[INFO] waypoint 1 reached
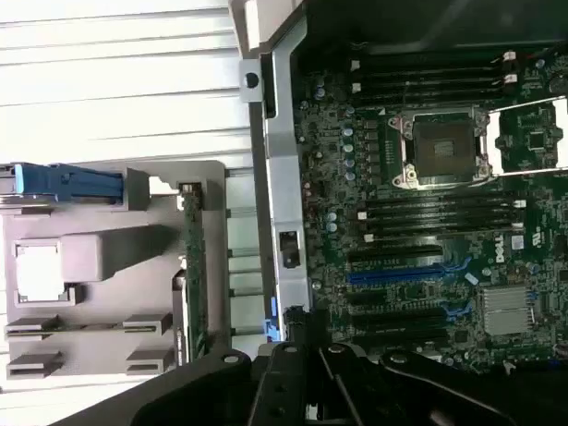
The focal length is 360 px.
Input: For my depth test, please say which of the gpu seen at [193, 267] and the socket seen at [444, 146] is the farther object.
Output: The socket is more distant.
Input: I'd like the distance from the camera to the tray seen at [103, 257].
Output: Roughly 0.220 m.
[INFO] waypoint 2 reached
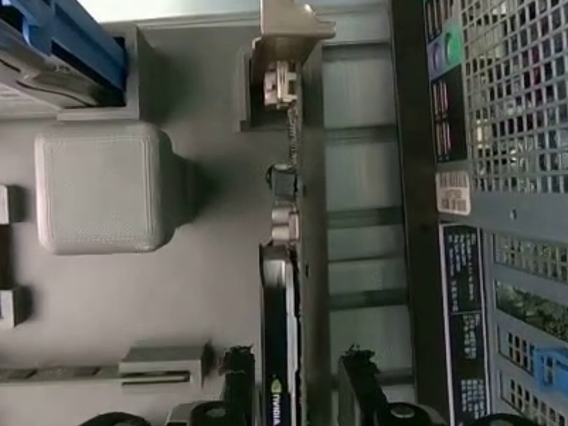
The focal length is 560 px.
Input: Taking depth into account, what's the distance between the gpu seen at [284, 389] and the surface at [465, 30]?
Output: I get 0.147 m.
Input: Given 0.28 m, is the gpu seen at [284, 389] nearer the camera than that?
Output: yes
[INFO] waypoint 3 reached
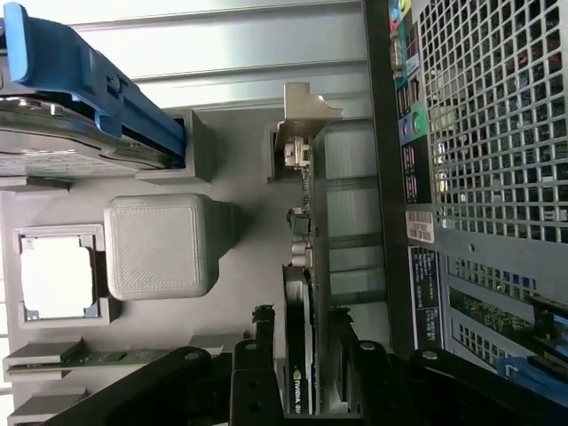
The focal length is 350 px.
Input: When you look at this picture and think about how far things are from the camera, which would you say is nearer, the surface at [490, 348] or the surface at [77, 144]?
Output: The surface at [77, 144], it seems.
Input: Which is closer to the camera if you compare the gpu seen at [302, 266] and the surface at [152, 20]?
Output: Going with the gpu seen at [302, 266].
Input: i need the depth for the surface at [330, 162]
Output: About 0.240 m.
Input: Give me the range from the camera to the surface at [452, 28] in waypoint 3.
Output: The depth is 0.151 m.
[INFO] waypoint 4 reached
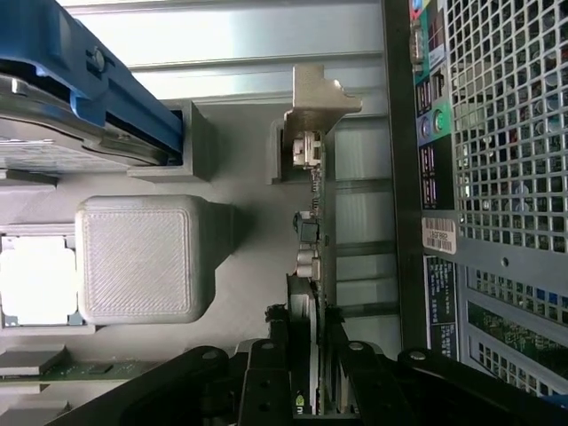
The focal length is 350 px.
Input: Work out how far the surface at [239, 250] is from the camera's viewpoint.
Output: Depth: 0.217 m.
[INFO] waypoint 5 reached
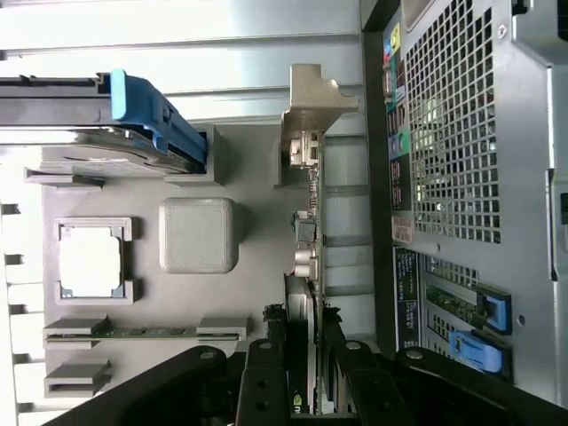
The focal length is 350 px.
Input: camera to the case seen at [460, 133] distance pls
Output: 0.160 m or so.
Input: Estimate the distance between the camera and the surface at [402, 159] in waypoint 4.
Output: Close to 0.204 m.
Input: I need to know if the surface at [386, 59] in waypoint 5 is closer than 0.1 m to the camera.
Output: no
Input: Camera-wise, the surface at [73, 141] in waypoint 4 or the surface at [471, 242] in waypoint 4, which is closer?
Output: It's the surface at [73, 141] in waypoint 4.
